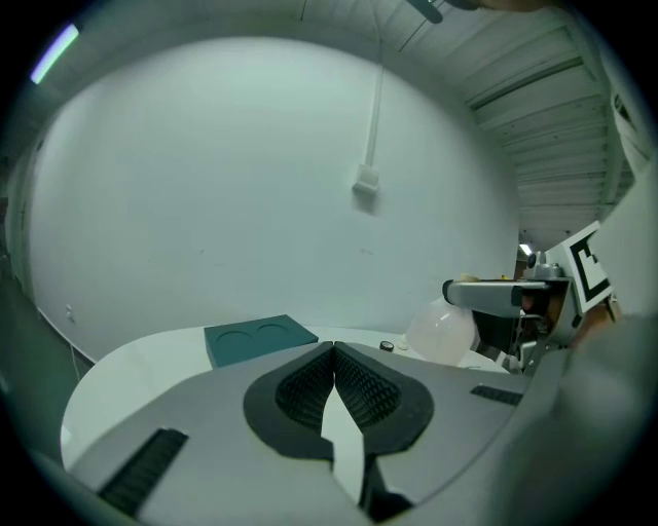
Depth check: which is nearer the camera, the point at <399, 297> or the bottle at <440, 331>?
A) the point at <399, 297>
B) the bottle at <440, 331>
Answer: B)
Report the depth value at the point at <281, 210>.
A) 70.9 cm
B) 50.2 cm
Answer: B)
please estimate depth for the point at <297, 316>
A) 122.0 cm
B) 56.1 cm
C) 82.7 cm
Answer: B)
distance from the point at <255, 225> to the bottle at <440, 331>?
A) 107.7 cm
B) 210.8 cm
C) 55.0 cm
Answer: C)
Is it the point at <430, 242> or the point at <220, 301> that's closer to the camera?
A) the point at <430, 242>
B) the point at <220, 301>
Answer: B)
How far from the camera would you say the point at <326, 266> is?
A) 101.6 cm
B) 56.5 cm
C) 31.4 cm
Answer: B)
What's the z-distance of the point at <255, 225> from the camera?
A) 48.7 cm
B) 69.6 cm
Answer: A)
